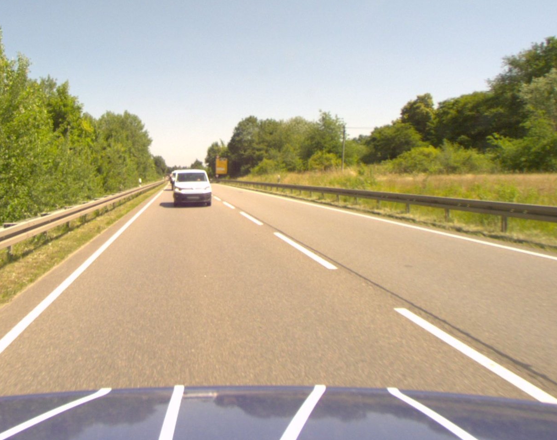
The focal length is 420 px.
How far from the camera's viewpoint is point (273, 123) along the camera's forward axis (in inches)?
2869

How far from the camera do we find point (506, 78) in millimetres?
64730

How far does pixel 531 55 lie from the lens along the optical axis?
188ft

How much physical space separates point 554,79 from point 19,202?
54644mm

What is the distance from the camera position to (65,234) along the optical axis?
1015 centimetres

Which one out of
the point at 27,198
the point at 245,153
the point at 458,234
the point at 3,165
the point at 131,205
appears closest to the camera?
the point at 3,165

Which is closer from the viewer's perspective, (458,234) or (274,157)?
(458,234)

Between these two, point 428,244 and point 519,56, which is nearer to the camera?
point 428,244

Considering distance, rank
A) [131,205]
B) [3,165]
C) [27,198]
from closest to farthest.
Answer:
[3,165], [27,198], [131,205]

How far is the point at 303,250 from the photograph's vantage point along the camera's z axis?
9040 mm

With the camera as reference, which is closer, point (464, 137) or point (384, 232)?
point (384, 232)

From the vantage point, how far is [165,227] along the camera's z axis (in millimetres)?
12672

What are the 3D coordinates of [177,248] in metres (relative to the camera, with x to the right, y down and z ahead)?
(-2.31, 0.64, 9.12)

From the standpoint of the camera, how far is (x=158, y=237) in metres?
10.6

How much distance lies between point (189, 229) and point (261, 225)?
2.20m

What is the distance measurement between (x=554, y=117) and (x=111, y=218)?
1564 inches

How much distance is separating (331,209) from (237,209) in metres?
3.86

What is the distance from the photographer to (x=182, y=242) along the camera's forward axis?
387 inches

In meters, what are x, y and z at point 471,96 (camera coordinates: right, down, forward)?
(26.84, -18.39, 68.18)

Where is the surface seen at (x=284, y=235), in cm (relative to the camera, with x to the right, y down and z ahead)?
(0, 36, 1101)

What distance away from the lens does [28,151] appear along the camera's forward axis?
42.9 ft

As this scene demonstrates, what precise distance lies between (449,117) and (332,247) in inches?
2592

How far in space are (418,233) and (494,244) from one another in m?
1.76
